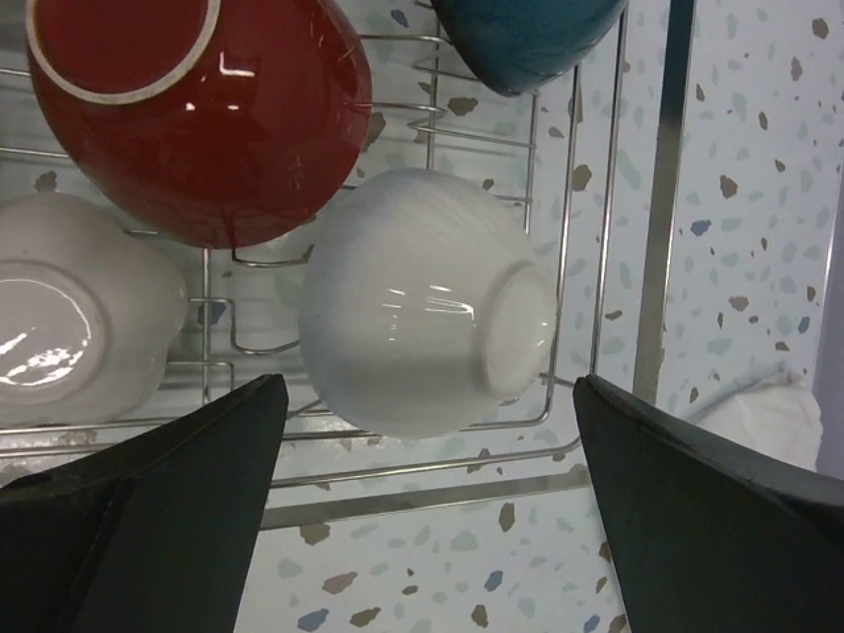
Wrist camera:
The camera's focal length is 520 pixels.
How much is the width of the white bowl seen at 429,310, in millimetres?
around 101 mm
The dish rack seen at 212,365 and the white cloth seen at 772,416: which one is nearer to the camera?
the dish rack
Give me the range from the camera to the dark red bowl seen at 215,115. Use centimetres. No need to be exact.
around 15 cm
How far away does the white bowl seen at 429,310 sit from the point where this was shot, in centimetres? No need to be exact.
around 18 cm
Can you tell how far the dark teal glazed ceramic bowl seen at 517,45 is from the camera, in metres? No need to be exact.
around 0.20 m
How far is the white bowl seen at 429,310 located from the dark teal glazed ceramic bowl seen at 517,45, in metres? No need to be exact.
around 0.11 m
